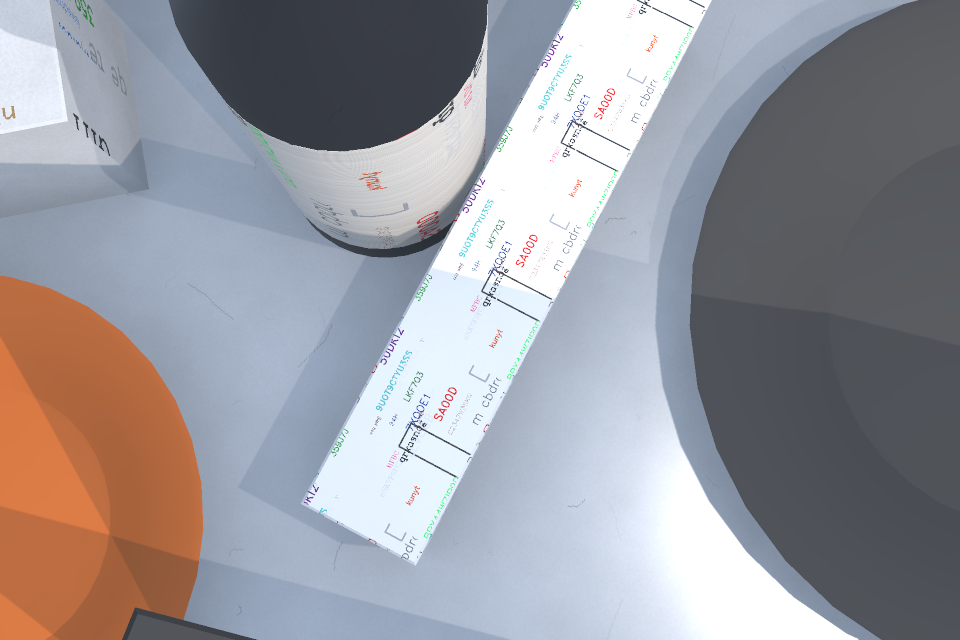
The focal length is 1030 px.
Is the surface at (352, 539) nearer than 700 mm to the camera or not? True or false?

true

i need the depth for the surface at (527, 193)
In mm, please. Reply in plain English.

Around 310 mm.

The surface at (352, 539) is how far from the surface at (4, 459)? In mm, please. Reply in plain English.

Straight line: 119 mm.

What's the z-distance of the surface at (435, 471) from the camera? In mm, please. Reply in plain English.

Estimated at 298 mm.

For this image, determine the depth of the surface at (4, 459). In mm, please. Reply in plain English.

Around 342 mm.

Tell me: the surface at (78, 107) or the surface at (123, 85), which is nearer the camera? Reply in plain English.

The surface at (78, 107), it seems.

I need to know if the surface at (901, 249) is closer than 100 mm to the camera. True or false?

false

